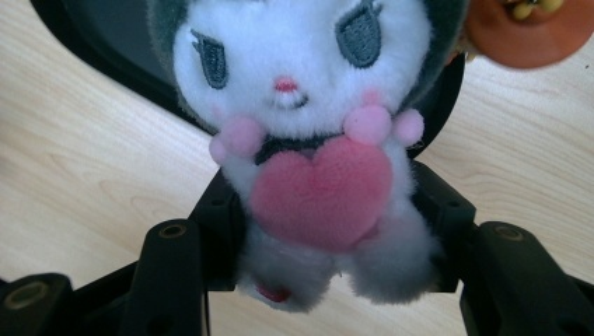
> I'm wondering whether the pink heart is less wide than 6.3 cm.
yes
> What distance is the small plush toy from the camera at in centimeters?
5.7
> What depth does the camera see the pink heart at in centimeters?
6.2
